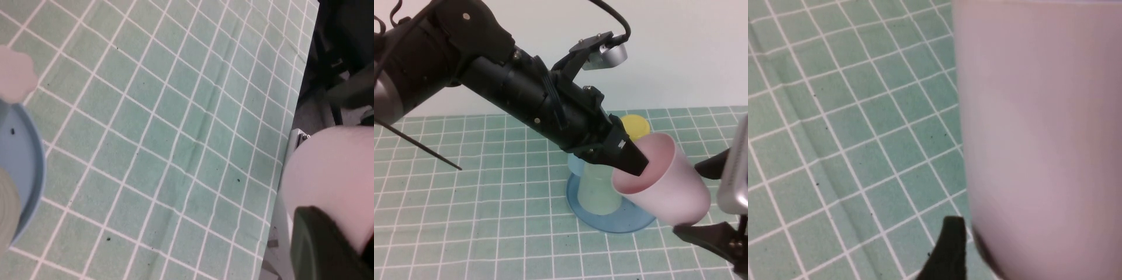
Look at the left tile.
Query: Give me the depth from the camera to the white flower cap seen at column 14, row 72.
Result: ~0.193 m
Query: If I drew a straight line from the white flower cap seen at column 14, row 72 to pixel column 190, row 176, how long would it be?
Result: ~0.253 m
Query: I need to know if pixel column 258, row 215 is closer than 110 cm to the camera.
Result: Yes
